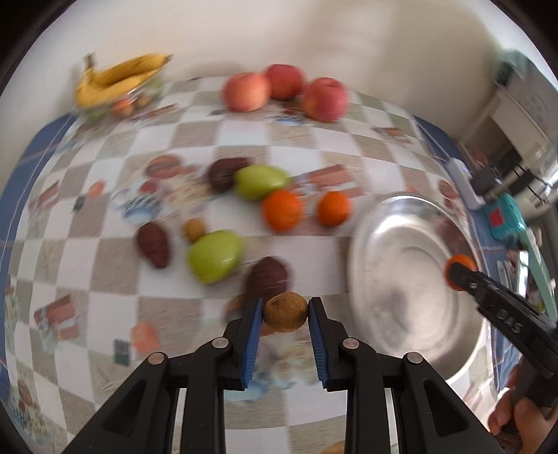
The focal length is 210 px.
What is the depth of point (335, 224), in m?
0.21
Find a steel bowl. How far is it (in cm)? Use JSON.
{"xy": [405, 308], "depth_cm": 20.7}
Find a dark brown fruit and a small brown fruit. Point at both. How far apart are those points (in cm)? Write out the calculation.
Dark brown fruit: pixel (152, 238), depth ~ 16.5 cm
Small brown fruit: pixel (285, 313), depth ~ 11.7 cm
Offset in the image plane ~ 12.5 cm
Depth offset = 16.5 - 11.7 = 4.8 cm
Straight-line distance = sqrt(offset in the image plane**2 + depth offset**2) = sqrt(12.5**2 + 4.8**2) = 13.4 cm
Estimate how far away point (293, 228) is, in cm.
20.3
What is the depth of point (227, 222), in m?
0.21
